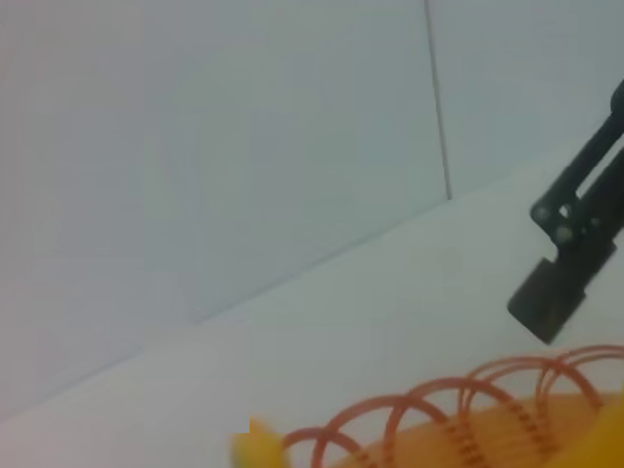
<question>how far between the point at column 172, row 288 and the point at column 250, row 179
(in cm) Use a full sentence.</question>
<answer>The distance from the point at column 172, row 288 to the point at column 250, row 179 is 7.7 cm.</answer>
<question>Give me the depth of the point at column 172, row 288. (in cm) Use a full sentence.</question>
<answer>Along the camera's viewing axis, the point at column 172, row 288 is 54.5 cm out.</answer>
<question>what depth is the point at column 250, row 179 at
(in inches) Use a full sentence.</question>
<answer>Looking through the camera, the point at column 250, row 179 is about 22.5 in away.</answer>
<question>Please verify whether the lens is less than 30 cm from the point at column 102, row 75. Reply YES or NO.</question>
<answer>NO</answer>
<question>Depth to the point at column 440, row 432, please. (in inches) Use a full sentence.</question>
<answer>From the viewpoint of this photo, the point at column 440, row 432 is 13.3 in away.</answer>
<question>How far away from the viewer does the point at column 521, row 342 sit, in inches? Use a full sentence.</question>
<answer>The estimated depth of the point at column 521, row 342 from the camera is 19.0 in.</answer>
